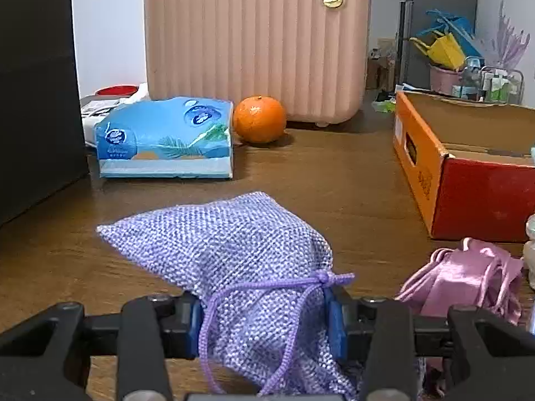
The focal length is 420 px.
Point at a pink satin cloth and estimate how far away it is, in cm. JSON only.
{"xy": [472, 274], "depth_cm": 16.1}
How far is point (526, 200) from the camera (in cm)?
28.2
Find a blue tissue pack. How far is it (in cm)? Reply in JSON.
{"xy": [179, 136], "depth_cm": 38.7}
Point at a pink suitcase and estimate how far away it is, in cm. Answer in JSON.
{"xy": [241, 18], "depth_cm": 50.3}
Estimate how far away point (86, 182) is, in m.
0.397
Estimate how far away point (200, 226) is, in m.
0.134
